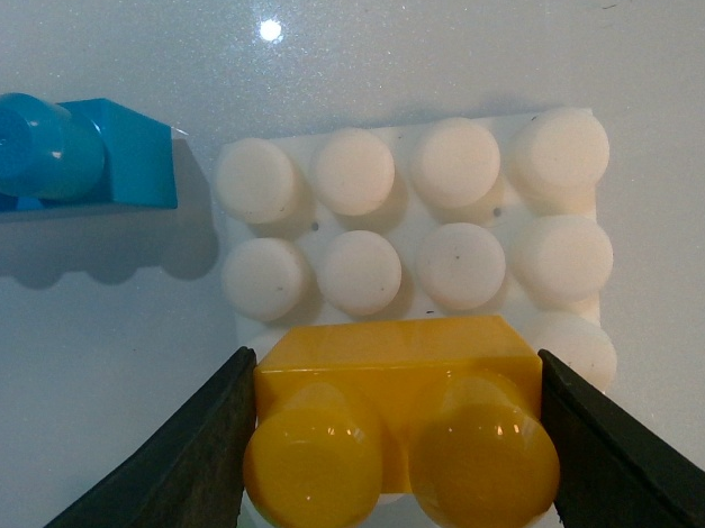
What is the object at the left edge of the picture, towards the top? A blue plastic toy brick
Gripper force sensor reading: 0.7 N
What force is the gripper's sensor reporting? The gripper's force sensor is reporting 0.7 N.
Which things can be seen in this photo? Yellow-orange brick, blue brick, white studded plate, black gripper fingers
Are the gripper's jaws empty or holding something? Holding something
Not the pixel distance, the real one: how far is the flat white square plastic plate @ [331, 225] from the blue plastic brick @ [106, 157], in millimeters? roughly 68 millimeters
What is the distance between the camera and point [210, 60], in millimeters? roughly 165 millimeters
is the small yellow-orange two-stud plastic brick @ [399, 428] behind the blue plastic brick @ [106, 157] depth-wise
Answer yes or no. no
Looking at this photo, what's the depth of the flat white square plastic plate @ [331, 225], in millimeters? roughly 144 millimeters
